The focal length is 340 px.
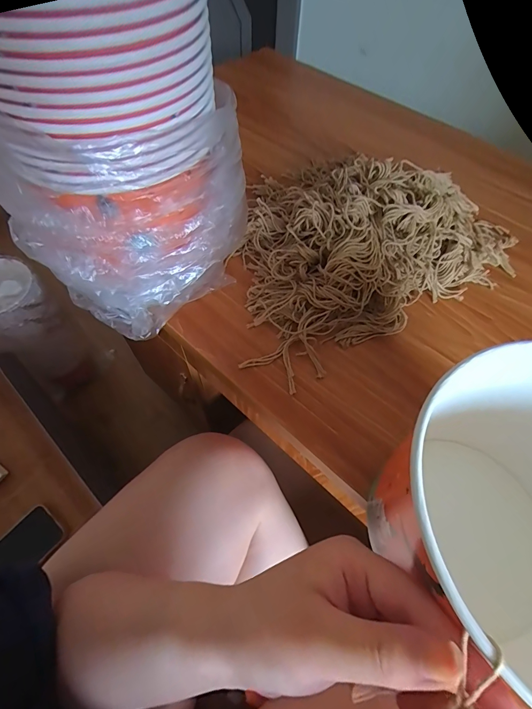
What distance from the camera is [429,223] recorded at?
351mm

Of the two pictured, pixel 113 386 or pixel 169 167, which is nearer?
pixel 169 167

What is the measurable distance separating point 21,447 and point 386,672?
25.90 inches

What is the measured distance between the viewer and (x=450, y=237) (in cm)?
36.3

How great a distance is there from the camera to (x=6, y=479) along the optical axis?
1.905 ft

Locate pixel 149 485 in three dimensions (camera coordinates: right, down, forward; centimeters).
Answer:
(-13.6, 15.3, 40.1)

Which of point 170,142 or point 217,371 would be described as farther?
point 217,371

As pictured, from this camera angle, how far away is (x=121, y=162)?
0.213 metres

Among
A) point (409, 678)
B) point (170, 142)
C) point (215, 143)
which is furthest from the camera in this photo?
point (215, 143)

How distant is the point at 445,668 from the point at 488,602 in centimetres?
16.7

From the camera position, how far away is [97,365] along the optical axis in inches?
45.28

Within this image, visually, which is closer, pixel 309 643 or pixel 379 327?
pixel 309 643

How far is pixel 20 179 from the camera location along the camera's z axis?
0.248m

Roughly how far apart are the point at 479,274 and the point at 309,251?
0.194 metres

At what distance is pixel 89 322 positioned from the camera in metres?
1.057

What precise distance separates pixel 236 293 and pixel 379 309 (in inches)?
5.69

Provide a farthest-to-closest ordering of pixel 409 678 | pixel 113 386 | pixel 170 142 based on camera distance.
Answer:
pixel 113 386 > pixel 170 142 > pixel 409 678

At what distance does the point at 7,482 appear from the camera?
0.581 m

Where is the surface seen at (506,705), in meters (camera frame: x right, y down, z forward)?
(0.088, 0.128, 0.126)

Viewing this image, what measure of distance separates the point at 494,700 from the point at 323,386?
8.48 inches

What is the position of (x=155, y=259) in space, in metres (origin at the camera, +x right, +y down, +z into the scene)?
(-0.089, -0.077, 0.278)

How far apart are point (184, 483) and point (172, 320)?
0.600ft

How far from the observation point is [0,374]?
0.657m
